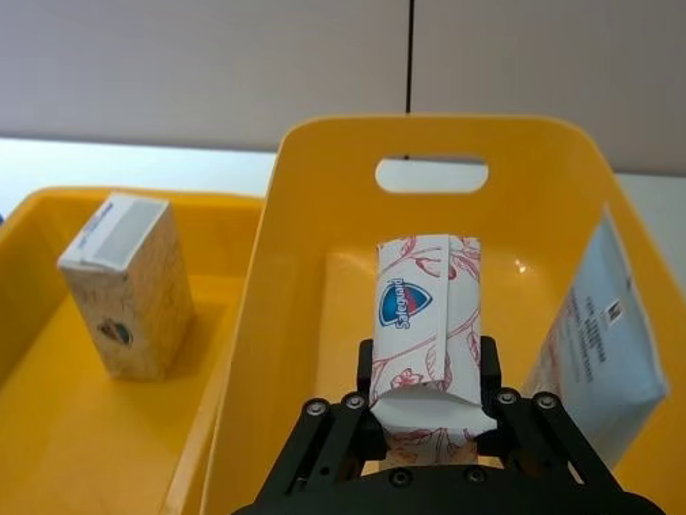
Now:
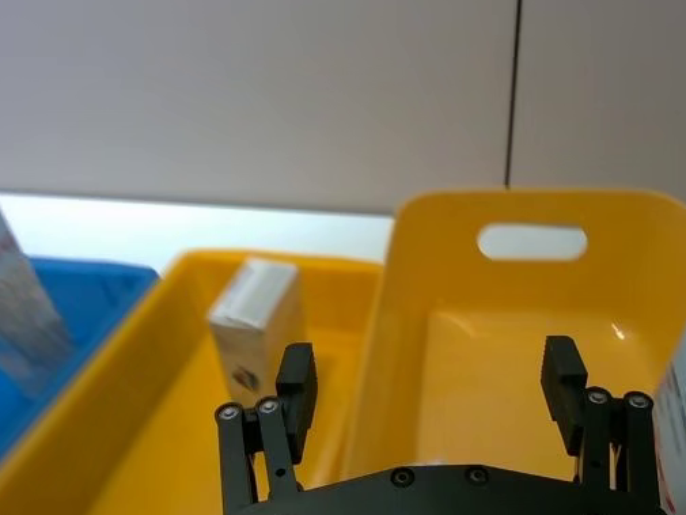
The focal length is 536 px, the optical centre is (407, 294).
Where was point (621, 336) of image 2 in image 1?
[523, 269]
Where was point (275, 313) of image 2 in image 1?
[140, 253]
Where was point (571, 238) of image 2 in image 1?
[472, 169]
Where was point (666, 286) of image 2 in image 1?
[566, 217]
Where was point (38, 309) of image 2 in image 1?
out of view
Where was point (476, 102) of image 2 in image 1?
[370, 20]
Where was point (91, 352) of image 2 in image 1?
out of view
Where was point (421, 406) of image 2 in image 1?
[320, 352]
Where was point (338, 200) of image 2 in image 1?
[223, 132]
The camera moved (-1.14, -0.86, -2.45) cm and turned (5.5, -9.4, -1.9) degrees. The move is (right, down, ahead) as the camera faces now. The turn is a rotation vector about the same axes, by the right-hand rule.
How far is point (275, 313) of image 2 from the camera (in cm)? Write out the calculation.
Match in image 1: (140, 253)
Lens distortion: small
Without the rotation = (140, 253) rotated by (-5.5, 9.4, 1.9) degrees = (244, 299)
Shift in x = 244 − 275 = -31 px
Pixels from centre = 244 − 407 = -163 px
Depth = (focal length × move right − pixels from centre × move ahead) ÷ shift = (536 × (-1.14) − (-163) × (-2.45)) ÷ (-31) = (-611.04 − 399.35) ÷ (-31) = -1010.39 ÷ (-31) = 32.6 cm
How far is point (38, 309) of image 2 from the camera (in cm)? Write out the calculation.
Match in image 1: out of view, so can't triangulate
Estimated depth ≈ 35.3 cm
